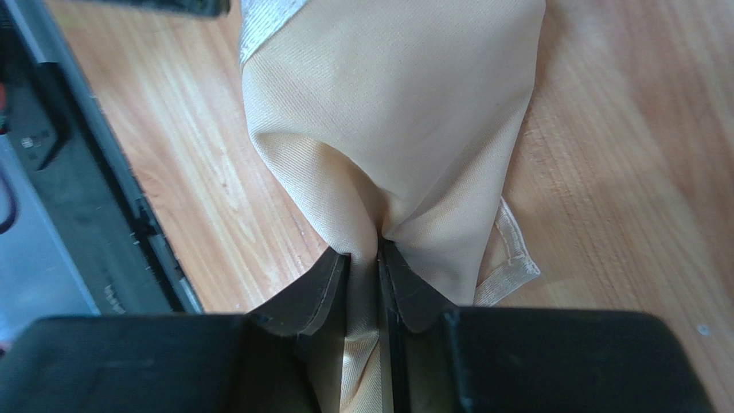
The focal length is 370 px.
Prompt: What's the depth of the napkin at (387, 129) in this frame?
Response: 0.098 meters.

Prompt: Has the surface at (553, 266) got more than 0.066 meters of space between it and the camera?
Response: Yes.

Prompt: Compared with the surface at (268, 235), is the surface at (386, 195) farther from the camera?
Response: No.

Prompt: Say how far the surface at (484, 115) is from the napkin at (387, 129).
Response: 0.031 meters.

